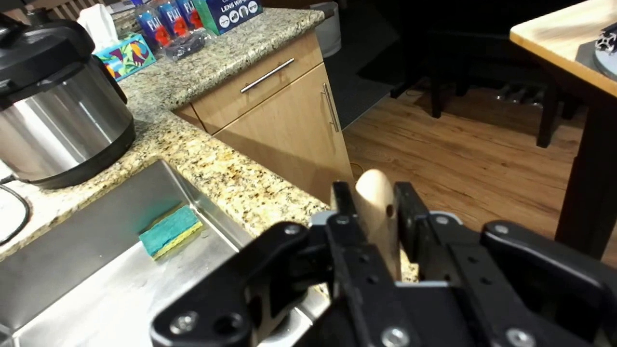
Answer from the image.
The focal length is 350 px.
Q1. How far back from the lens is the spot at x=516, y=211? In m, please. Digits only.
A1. 1.345

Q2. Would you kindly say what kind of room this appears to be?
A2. A kitchen

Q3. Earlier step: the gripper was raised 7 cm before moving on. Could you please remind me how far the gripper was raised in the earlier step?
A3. 7 cm

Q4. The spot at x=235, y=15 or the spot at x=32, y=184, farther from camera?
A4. spot at x=235, y=15

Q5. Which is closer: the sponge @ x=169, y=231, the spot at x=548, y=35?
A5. spot at x=548, y=35

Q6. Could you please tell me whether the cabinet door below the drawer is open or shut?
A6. Shut

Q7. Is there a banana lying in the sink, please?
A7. No, there isn't.

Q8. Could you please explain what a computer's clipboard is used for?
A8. It temporarily holds copied or cut data so that it can be pasted elsewhere.

